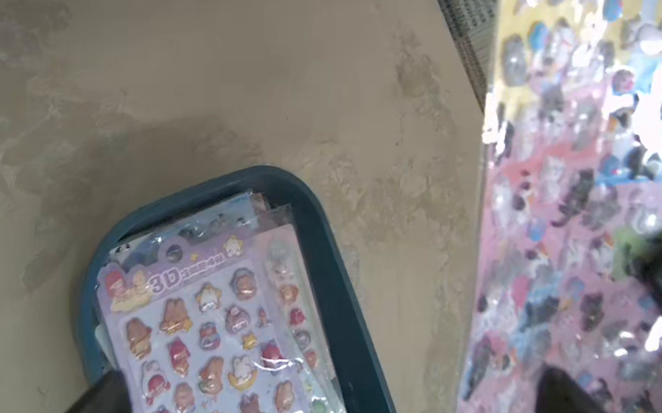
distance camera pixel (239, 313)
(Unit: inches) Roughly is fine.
Pixel (239, 313) sits about 13 in away.
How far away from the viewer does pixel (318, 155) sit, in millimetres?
That's 433 mm.
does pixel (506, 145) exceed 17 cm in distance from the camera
No
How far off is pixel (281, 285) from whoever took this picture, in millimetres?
Around 343 mm.
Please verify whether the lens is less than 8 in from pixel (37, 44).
No
